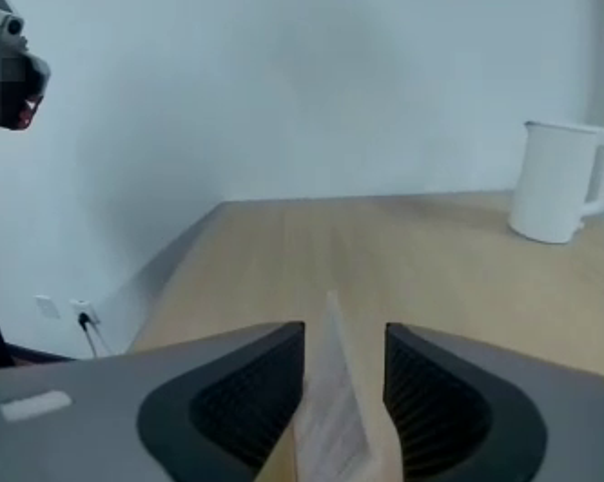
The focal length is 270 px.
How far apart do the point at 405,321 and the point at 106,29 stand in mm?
843

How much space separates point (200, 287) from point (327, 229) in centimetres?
25.2

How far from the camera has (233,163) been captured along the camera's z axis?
2.055 feet

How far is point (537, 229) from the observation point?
0.40 m

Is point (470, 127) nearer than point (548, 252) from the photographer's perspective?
No

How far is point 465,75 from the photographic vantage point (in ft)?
1.69

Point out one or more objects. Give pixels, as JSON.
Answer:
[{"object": "white card", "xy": [338, 430]}]

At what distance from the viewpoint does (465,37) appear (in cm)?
46.8

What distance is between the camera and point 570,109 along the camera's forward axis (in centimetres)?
53.4

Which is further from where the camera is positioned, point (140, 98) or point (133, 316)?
point (133, 316)

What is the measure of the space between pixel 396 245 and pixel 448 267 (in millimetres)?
99

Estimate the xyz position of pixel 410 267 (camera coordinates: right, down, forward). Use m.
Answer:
(0.165, 0.044, 0.402)

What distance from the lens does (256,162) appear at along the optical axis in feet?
2.05

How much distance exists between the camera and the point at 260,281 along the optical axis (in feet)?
1.31

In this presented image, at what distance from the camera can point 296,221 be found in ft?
1.84

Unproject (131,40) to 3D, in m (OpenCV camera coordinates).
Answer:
(-0.411, -0.435, 0.484)

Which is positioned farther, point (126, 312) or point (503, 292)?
point (126, 312)

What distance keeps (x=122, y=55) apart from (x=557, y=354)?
93.9cm
